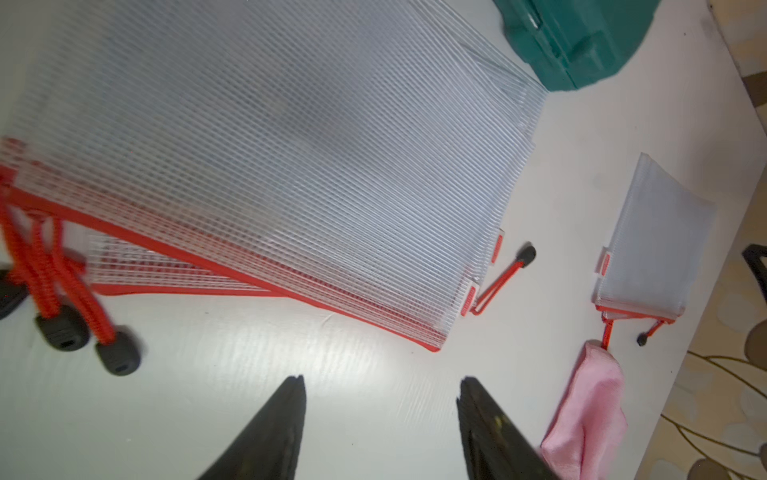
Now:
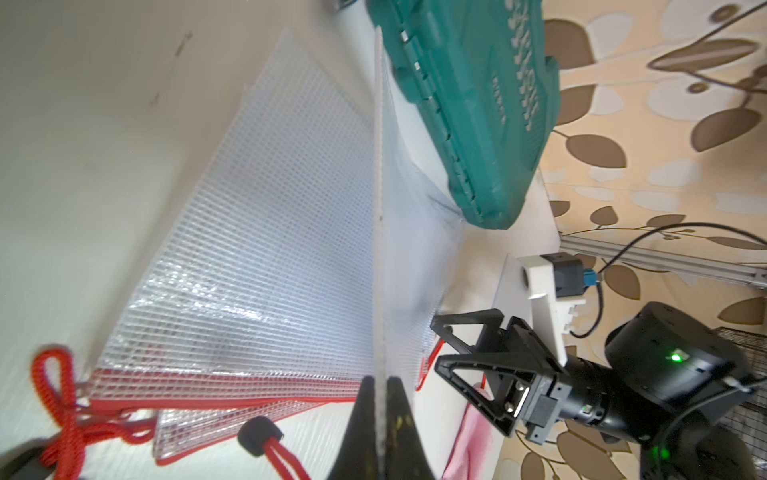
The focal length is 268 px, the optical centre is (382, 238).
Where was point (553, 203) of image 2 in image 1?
[748, 80]
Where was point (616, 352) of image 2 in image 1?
moved
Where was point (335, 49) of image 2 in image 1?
out of view
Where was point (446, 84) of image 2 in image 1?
out of view
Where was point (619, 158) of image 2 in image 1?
out of view
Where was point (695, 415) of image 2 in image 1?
moved
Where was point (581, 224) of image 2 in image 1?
out of view
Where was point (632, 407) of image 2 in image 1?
out of view
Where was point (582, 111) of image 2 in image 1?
out of view
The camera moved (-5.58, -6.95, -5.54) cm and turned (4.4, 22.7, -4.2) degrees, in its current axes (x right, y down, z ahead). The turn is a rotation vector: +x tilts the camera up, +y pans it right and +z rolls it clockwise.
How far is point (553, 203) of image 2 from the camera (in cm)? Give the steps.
Match in image 1: (748, 80)
Lens distortion: small, but non-square pixels can throw off triangulation
Depth by eye ≈ 65.8 cm
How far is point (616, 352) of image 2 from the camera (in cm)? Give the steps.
Match in image 1: it moved, so can't triangulate
Depth by eye ≈ 25.5 cm
